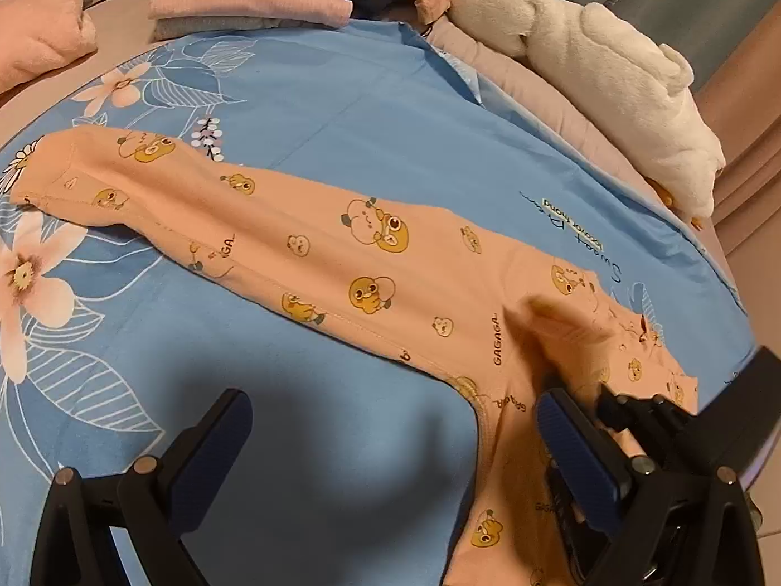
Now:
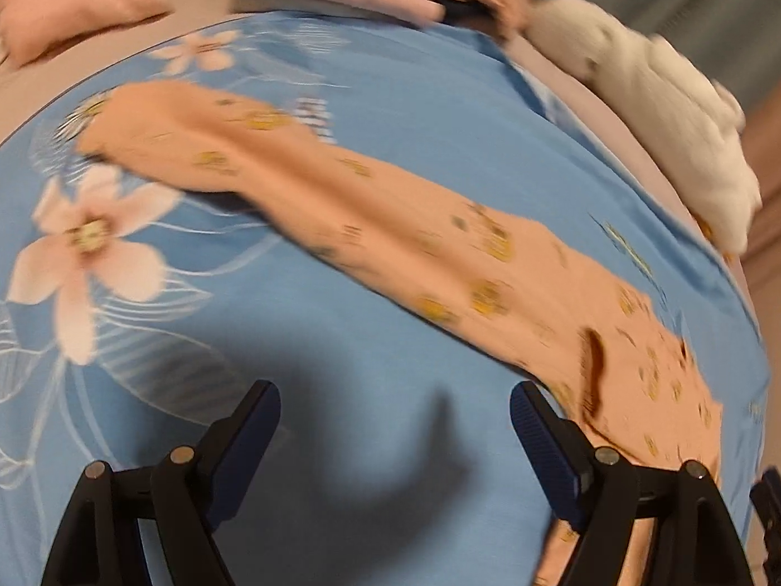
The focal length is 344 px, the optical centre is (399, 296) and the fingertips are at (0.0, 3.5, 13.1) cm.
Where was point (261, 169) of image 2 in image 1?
[147, 198]
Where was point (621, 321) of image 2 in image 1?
[557, 302]
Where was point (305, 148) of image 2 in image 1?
[185, 172]
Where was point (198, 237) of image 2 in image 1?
[99, 267]
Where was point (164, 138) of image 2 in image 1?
[72, 183]
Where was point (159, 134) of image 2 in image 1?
[68, 179]
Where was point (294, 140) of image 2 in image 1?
[175, 166]
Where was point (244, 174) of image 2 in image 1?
[130, 206]
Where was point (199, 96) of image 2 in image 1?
[102, 137]
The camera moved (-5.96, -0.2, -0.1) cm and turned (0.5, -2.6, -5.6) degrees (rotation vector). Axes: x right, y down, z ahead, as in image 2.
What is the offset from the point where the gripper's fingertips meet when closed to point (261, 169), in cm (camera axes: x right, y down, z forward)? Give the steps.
Same point in image 1: (147, 198)
Lens distortion: too large to triangulate
Depth ≈ 15.9 cm
Right of the camera ≈ -7.2 cm
Down from the camera ≈ -6.6 cm
From the fingertips = (right, down, depth) − fingertips = (-7.2, -6.6, 15.9) − (0.0, 3.5, 13.1) = (-7.2, -10.1, 2.8) cm
Between the fingers? no
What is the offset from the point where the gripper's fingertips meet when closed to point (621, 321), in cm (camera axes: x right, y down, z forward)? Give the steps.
Same point in image 1: (557, 302)
Lens distortion: too large to triangulate
Depth ≈ 26.9 cm
Right of the camera ≈ 20.6 cm
Down from the camera ≈ 2.4 cm
From the fingertips = (right, down, depth) − fingertips = (20.6, 2.4, 26.9) − (0.0, 3.5, 13.1) = (20.6, -1.1, 13.8) cm
Between the fingers? no
